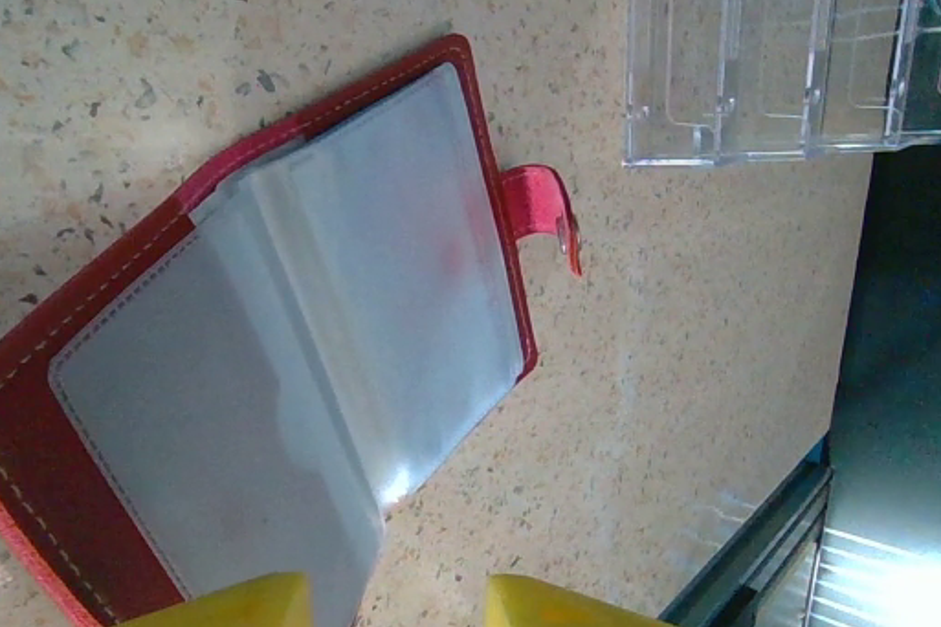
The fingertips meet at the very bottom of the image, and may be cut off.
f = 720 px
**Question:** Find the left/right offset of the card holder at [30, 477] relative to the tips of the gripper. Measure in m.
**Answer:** 0.047 to the left

